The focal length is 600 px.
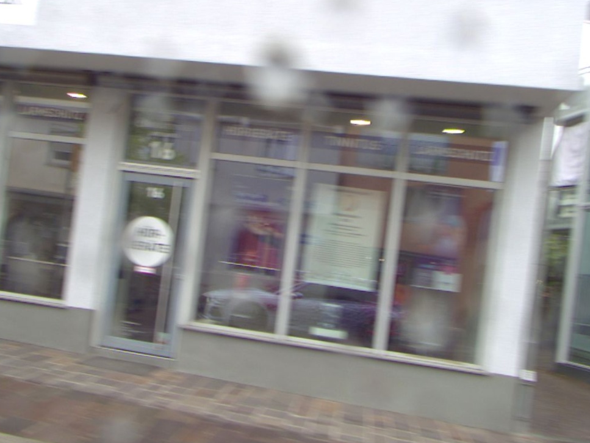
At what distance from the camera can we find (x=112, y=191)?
751 centimetres

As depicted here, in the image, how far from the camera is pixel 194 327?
7.18 metres

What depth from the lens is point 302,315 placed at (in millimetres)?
10728

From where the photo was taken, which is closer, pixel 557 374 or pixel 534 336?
pixel 534 336

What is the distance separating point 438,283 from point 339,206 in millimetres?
1485

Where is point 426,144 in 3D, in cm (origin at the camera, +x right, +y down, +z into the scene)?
(169, -95, 799)

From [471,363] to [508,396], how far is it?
39.7 inches

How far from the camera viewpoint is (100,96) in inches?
295

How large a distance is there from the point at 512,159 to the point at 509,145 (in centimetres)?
17

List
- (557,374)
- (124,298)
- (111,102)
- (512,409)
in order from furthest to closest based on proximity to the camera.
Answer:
1. (557,374)
2. (124,298)
3. (111,102)
4. (512,409)

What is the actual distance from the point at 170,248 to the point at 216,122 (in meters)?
1.58

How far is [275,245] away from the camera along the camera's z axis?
24.6 feet

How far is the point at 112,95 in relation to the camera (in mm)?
7542

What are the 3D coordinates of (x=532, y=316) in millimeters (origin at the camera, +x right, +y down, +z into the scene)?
(2627, 1025, 6775)

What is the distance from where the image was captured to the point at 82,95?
8.21 metres

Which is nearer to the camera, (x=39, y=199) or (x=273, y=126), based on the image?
(x=273, y=126)

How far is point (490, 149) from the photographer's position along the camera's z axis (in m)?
8.03

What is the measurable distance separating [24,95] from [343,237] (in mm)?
5015

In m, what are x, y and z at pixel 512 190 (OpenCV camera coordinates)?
(2.40, -0.31, 6.87)

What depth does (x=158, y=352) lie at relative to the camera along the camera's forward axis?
7.18 meters

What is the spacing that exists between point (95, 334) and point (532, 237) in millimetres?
5273

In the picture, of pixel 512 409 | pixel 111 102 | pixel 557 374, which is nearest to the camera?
pixel 512 409

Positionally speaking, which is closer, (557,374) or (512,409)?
(512,409)
